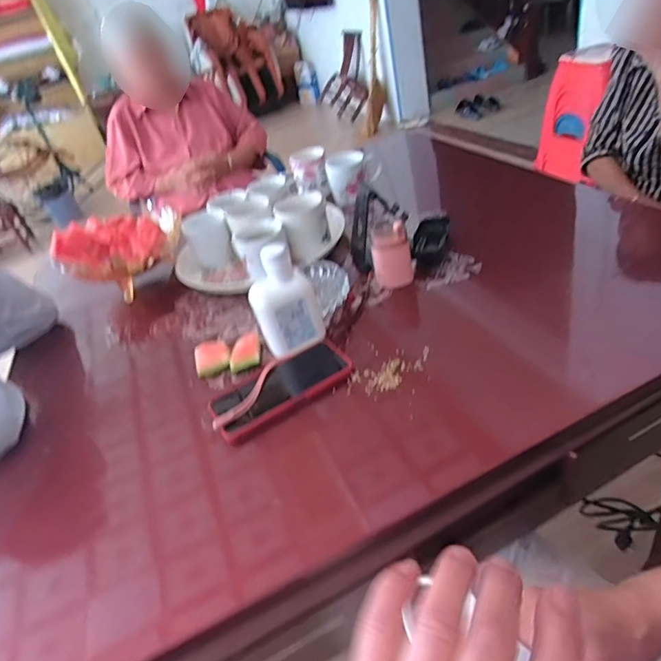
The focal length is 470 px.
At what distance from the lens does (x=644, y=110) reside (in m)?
0.929

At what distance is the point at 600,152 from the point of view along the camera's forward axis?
40.97 inches

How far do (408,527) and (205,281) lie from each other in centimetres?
52.0

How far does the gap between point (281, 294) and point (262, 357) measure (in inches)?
4.05

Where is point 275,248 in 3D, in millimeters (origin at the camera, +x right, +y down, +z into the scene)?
(-62, -94, 547)

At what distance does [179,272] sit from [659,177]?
969 millimetres

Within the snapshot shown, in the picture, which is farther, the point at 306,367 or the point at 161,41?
the point at 161,41

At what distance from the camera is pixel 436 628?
0.177 metres

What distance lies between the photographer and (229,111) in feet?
5.409

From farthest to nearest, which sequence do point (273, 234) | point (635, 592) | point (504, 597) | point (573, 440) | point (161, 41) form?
point (161, 41), point (273, 234), point (573, 440), point (635, 592), point (504, 597)

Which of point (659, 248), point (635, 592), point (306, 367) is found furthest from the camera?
point (659, 248)

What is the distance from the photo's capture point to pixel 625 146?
1.015m

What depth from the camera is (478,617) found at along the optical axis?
178 mm

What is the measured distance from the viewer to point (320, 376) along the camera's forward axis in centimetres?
62.0

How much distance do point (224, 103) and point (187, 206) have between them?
14.69 inches

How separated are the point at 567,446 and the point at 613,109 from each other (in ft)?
3.030

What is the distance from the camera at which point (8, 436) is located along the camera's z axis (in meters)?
0.592

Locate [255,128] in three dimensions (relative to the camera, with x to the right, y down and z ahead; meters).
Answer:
(-0.264, -0.716, 1.697)

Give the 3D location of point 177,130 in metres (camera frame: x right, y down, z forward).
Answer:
(-0.505, -0.667, 1.610)

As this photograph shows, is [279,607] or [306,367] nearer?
[279,607]

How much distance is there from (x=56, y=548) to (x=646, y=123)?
138.1 cm

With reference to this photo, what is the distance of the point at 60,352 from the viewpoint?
850 mm

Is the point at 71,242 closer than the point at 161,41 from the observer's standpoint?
Yes
